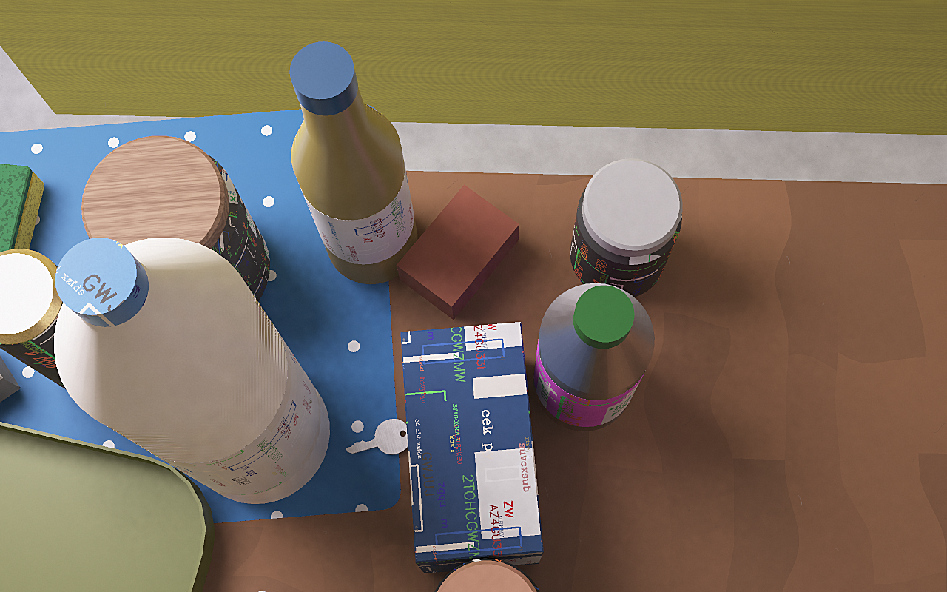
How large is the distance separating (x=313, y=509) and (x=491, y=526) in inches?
5.41

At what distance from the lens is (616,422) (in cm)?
72.3

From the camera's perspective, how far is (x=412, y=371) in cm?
65.1

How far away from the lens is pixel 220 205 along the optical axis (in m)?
0.637

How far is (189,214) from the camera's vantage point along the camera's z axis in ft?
2.084

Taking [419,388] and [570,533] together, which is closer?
[419,388]

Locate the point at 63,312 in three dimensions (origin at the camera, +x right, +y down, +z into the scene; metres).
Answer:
(-0.171, 0.007, 0.485)

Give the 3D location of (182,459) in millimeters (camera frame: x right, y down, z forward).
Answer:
(-138, 78, 553)

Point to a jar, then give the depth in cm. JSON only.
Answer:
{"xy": [626, 226], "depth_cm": 66.1}

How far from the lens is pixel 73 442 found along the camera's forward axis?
0.701 metres

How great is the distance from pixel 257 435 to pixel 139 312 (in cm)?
14.0

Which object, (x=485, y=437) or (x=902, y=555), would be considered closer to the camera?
(x=485, y=437)

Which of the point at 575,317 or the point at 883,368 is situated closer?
the point at 575,317

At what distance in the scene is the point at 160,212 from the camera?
0.636 m

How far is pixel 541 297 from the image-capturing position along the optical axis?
0.748 m

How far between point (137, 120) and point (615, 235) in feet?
3.340

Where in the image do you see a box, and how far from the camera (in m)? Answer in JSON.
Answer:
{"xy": [470, 447], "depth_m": 0.638}

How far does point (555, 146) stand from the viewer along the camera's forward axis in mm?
1493

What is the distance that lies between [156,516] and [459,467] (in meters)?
0.203
